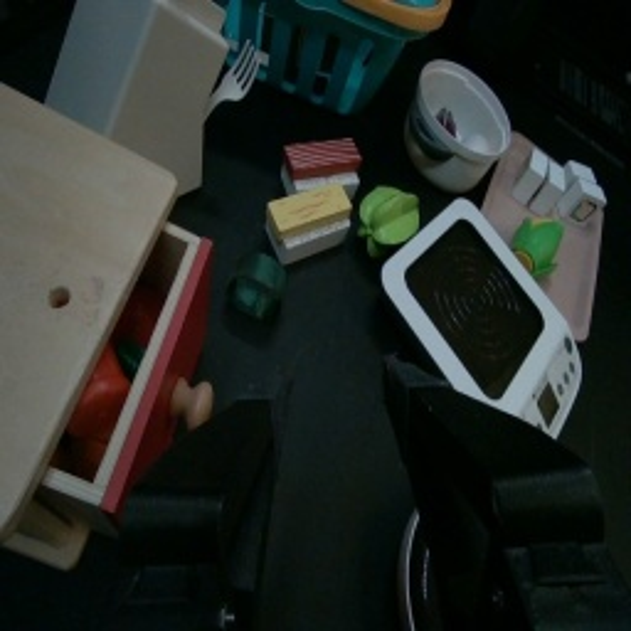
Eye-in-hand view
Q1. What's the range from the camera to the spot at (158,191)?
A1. Relative to the camera, the spot at (158,191) sits at a depth of 20.4cm.

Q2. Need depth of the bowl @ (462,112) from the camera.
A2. Along the camera's viewing axis, the bowl @ (462,112) is 48.2cm out.

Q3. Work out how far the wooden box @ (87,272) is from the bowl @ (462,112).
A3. A string stretched from the wooden box @ (87,272) to the bowl @ (462,112) would measure 45.6cm.

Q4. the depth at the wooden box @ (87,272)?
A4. In this image, the depth of the wooden box @ (87,272) is roughly 17.8cm.

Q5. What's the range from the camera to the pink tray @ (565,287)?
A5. From where the picture was taken, the pink tray @ (565,287) is about 45.7cm away.

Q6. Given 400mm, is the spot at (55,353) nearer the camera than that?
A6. yes

